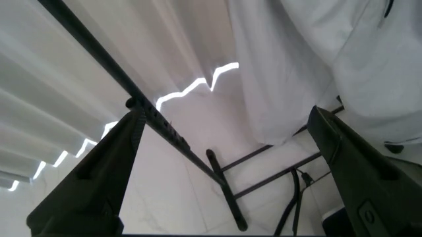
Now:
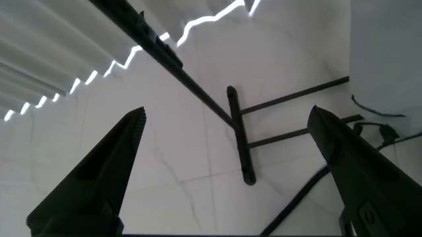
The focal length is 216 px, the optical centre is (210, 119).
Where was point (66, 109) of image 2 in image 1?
[30, 196]
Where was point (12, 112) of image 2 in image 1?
out of view
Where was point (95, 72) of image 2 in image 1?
[65, 152]
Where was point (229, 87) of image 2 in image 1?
[207, 150]
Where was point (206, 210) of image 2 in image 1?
out of view
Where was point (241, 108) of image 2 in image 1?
[221, 166]
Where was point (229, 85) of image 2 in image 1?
[207, 149]
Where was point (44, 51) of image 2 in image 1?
[14, 140]
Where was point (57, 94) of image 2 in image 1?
[16, 182]
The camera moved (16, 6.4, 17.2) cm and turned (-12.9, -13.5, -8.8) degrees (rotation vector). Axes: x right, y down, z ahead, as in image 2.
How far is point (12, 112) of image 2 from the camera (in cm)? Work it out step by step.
Match in image 1: out of view, so can't triangulate
Estimated depth ≈ 165.4 cm
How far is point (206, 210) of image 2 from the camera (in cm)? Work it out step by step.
Match in image 1: out of view, so can't triangulate
Estimated depth ≈ 79.7 cm
